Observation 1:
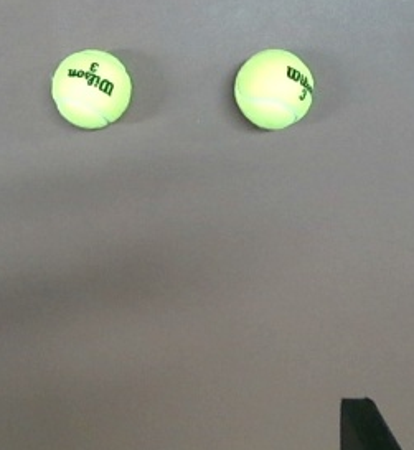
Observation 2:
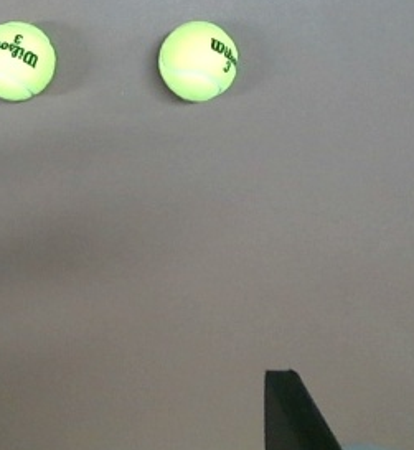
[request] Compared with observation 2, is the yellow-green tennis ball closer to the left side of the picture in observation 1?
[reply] no
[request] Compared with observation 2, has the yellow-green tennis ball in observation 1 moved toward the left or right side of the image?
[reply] right
